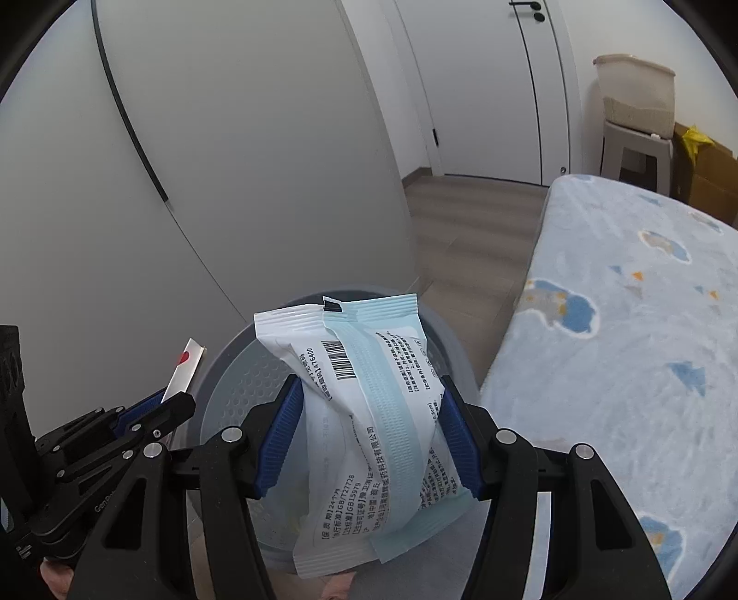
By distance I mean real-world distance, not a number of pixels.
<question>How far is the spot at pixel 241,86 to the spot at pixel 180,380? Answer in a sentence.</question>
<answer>I'd say 46.0 centimetres.</answer>
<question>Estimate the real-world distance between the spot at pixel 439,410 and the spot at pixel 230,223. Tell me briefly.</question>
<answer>Roughly 45.0 centimetres.</answer>
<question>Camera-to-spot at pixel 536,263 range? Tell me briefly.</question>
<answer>Estimated at 25.2 centimetres.</answer>
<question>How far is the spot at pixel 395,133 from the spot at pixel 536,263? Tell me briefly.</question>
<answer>approx 142.1 centimetres</answer>
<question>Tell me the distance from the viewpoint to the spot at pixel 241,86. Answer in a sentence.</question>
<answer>The depth is 32.7 centimetres.</answer>
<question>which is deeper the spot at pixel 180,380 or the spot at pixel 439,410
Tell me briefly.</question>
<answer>the spot at pixel 180,380</answer>
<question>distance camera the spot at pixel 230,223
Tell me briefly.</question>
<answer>41.9 centimetres or so.</answer>
